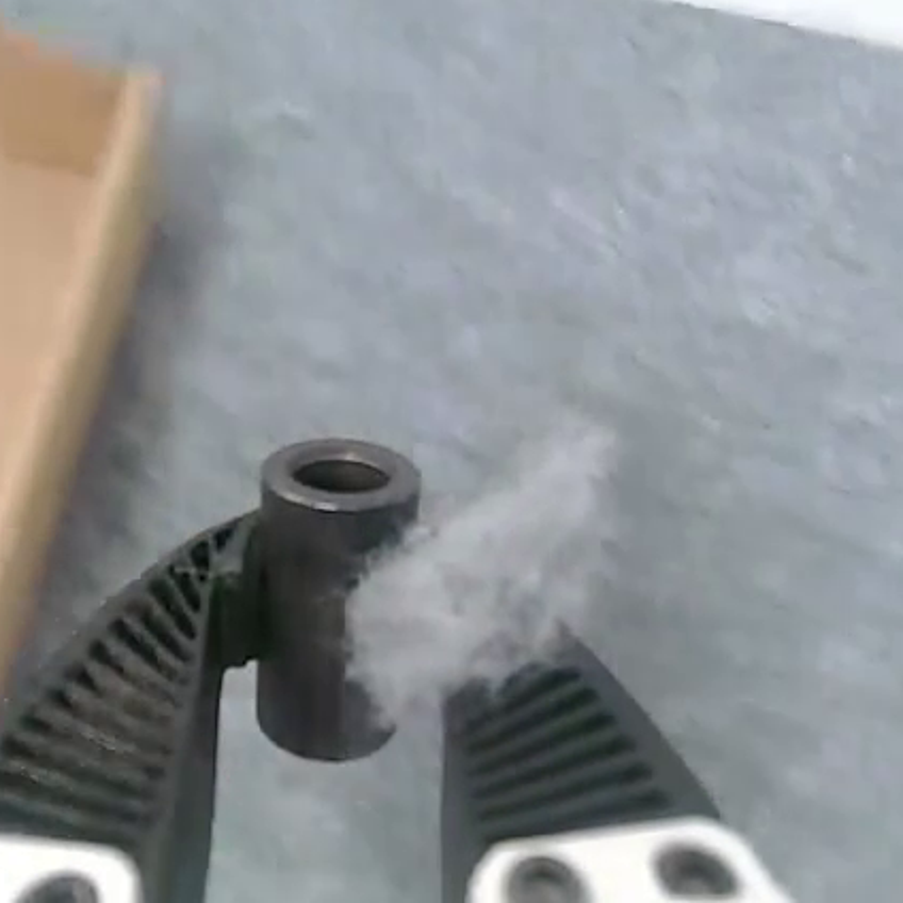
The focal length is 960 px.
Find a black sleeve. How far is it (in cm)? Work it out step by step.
Position in the image: (320, 595)
Edges: (308, 757), (344, 439)
Size in pixels = √((344 - 308)² + (757 - 439)²) = 320 px
Real size ≈ 4.1 cm
Depth = focal length · real size / size in pixels = 960 · 4.1 / 320 = 12.3 cm
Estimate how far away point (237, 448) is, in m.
0.295
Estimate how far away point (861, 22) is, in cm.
42.8
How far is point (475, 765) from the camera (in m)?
0.092
